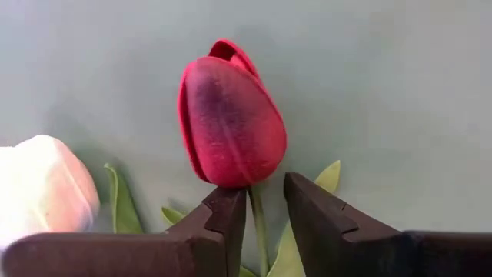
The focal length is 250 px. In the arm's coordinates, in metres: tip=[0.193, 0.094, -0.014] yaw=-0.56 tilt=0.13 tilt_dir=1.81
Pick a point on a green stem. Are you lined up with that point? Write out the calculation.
Green stem: pixel (254, 191)
Going straight down, the gripper lands at: (270, 184)
Error right in the picture ~ -0.007 m
Error up in the picture ~ -0.001 m
Picture right, in the arm's axes = (cos(yaw), sin(yaw)) = (cos(-0.56), sin(-0.56)) = (0.847, -0.531)
Picture up, in the arm's axes = (-sin(yaw), cos(yaw)) = (0.531, 0.847)
Move = error right * picture right + error up * picture up = -0.007 * (0.847, -0.531) + (-0.001) * (0.531, 0.847) = (-0.006, 0.003) m
Goal = tip + move = (0.193, 0.094) + (-0.006, 0.003) = (0.187, 0.097) m
Length of the move = sqrt((-0.006)**2 + 0.003**2) = 0.007 m
Lined up (within 0.02 m)? 0.007 < 0.02, so yes
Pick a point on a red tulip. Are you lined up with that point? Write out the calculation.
Red tulip: pixel (233, 129)
Going straight down, the gripper lands at: (270, 184)
Error right in the picture ~ -0.011 m
Error up in the picture ~ 0.031 m
Picture right, in the arm's axes = (cos(yaw), sin(yaw)) = (cos(-0.56), sin(-0.56)) = (0.847, -0.531)
Picture up, in the arm's axes = (-sin(yaw), cos(yaw)) = (0.531, 0.847)
Move = error right * picture right + error up * picture up = -0.011 * (0.847, -0.531) + 0.031 * (0.531, 0.847) = (0.007, 0.032) m
Goal = tip + move = (0.193, 0.094) + (0.007, 0.032) = (0.200, 0.126) m
Length of the move = sqrt(0.007**2 + 0.032**2) = 0.033 m
Lined up (within 0.02 m)? 0.033 >= 0.02, so no
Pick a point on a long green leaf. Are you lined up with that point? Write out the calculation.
Long green leaf: pixel (127, 225)
Going straight down, the gripper lands at: (270, 184)
Error right in the picture ~ -0.064 m
Error up in the picture ~ -0.019 m
Picture right, in the arm's axes = (cos(yaw), sin(yaw)) = (cos(-0.56), sin(-0.56)) = (0.847, -0.531)
Picture up, in the arm's axes = (-sin(yaw), cos(yaw)) = (0.531, 0.847)
Move = error right * picture right + error up * picture up = -0.064 * (0.847, -0.531) + (-0.019) * (0.531, 0.847) = (-0.064, 0.018) m
Goal = tip + move = (0.193, 0.094) + (-0.064, 0.018) = (0.129, 0.112) m
Length of the move = sqrt((-0.064)**2 + 0.018**2) = 0.066 m
Lined up (within 0.02 m)? 0.066 >= 0.02, so no
